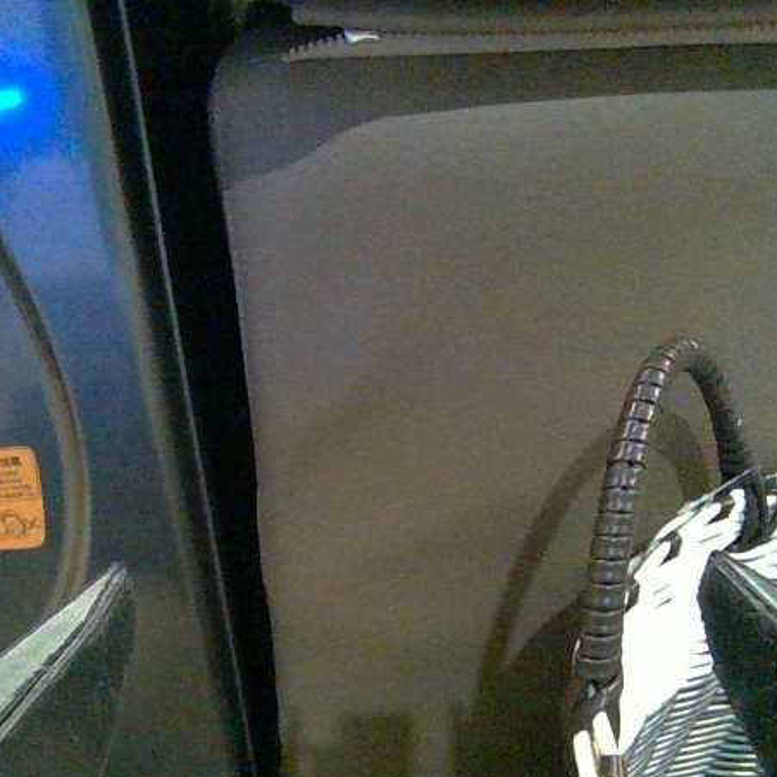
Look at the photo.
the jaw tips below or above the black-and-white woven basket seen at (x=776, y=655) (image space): above
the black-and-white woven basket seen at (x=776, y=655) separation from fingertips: 1.9 inches
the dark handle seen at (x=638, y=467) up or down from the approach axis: down
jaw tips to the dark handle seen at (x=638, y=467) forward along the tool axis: 3.5 inches
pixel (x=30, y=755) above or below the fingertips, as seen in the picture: below
